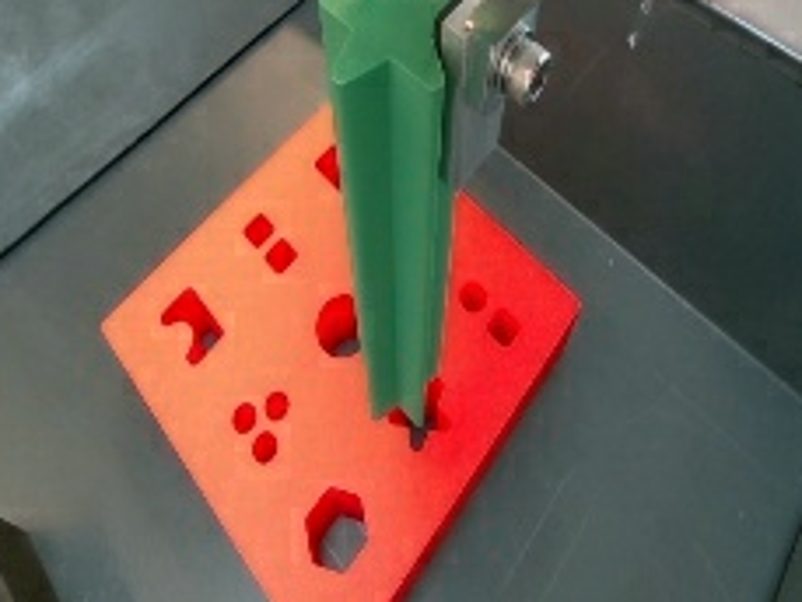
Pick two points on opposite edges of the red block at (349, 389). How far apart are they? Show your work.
True size ≈ 23.0 cm
Edges: (193, 233), (460, 500)
Size in the image = √((460 - 193)² + (500 - 233)²) = 378 px
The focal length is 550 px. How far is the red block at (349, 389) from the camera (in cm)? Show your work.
Distance from the camera = focal length · true size / size in the image = 550 · 23.0 / 378 = 33.5 cm
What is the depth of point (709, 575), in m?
0.335
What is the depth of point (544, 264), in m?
0.434
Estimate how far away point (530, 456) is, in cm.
36.8
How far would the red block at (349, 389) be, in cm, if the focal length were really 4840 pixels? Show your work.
Distance from the camera = focal length · true size / size in the image = 4840 · 23.0 / 378 = 294.5 cm
